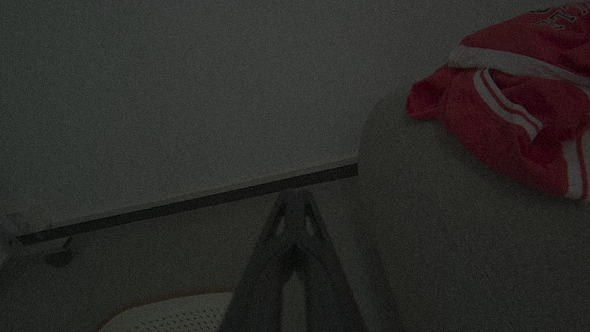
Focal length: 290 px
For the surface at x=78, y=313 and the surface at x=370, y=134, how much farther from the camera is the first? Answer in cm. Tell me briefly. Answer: by 22.2 centimetres
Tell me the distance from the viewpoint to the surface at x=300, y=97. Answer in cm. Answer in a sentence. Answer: The surface at x=300, y=97 sits about 70.2 centimetres away.
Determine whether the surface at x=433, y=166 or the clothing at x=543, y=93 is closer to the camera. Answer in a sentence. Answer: The clothing at x=543, y=93 is closer.
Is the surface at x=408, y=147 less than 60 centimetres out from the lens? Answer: Yes.
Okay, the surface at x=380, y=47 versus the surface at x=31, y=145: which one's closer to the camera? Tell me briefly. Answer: The surface at x=380, y=47, I think.
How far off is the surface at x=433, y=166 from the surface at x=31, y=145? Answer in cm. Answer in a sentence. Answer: The distance is about 97.9 centimetres.
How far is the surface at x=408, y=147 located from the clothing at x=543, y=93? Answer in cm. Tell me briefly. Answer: 14.2 centimetres
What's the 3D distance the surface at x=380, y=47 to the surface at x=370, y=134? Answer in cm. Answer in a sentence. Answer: I get 30.4 centimetres.
